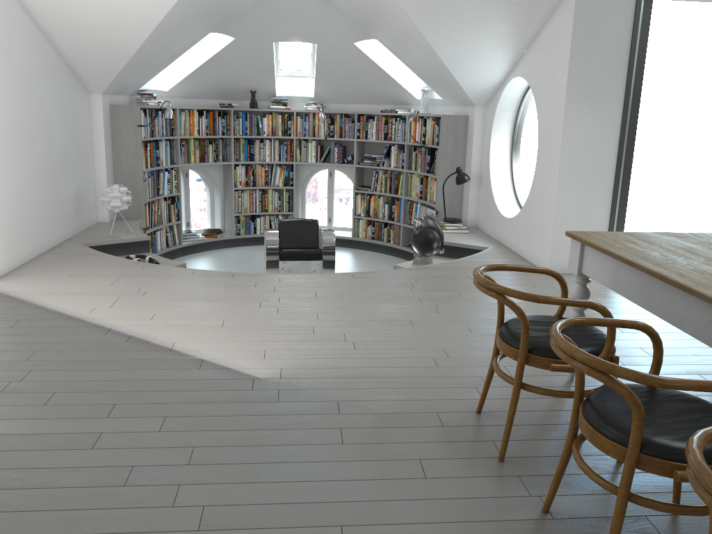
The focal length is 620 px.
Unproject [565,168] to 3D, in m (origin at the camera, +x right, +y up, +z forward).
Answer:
(1.82, 0.69, 5.34)

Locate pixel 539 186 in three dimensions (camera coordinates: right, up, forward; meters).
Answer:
(1.71, 0.58, 5.75)

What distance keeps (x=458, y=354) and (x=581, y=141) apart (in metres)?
2.66

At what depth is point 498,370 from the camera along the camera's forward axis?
2.61 metres

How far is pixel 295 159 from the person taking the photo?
9342 mm

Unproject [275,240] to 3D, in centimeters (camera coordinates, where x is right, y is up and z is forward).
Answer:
(-94, 10, 721)

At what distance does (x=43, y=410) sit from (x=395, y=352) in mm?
1841

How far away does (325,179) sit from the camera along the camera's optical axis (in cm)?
3306

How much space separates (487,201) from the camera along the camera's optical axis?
731cm

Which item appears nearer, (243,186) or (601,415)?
(601,415)

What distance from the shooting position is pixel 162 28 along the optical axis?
228 inches

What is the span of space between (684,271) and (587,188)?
3.15m

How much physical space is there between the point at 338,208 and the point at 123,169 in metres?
26.3

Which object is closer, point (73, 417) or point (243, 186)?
point (73, 417)

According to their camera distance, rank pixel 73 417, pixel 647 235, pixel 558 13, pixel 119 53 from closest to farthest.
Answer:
pixel 73 417 → pixel 647 235 → pixel 558 13 → pixel 119 53

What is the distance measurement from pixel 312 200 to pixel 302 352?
29646 millimetres

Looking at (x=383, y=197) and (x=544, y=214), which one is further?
(x=383, y=197)

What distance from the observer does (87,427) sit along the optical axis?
2669mm

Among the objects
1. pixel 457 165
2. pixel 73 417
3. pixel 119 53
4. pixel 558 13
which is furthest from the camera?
pixel 457 165

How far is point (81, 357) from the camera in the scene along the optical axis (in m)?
3.40

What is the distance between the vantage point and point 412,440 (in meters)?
2.64

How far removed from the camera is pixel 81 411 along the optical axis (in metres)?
2.80

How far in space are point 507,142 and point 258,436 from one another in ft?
18.1
